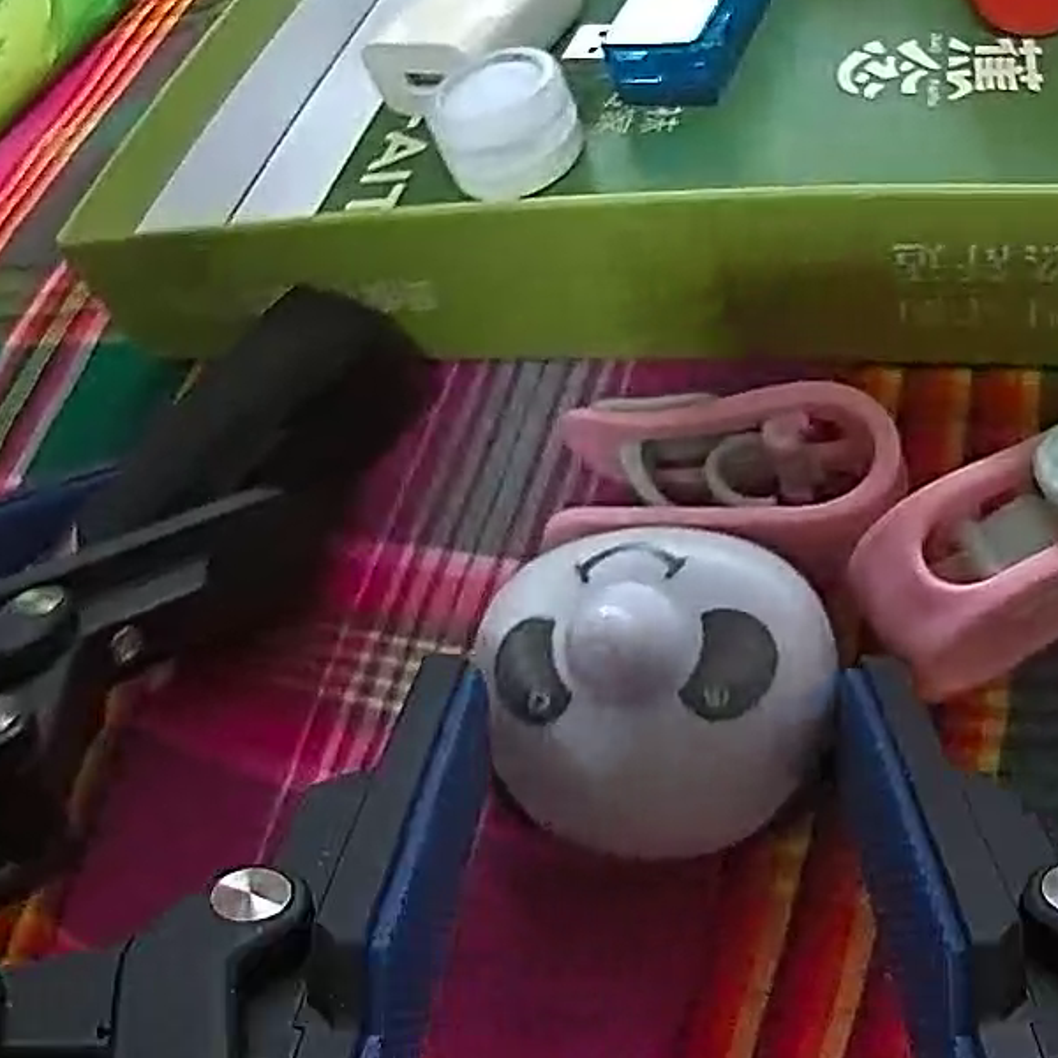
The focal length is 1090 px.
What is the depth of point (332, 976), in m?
0.072
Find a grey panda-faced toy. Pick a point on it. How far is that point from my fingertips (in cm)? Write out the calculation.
Where the fingertips would meet: pixel (663, 711), depth ≈ 12.9 cm
Grey panda-faced toy: pixel (642, 730), depth ≈ 10.9 cm
Ahead = object depth - fingertip depth = 10.9 - 12.9 = -2.0 cm
Right of the fingertips ≈ -0.2 cm
Down from the fingertips ≈ -0.4 cm
Distance = √(ahead² + right² + down²) = √((-2.0)² + (-0.2)² + (-0.4)²) = 2.0 cm
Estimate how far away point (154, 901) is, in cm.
13.8
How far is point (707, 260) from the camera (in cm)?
14.8
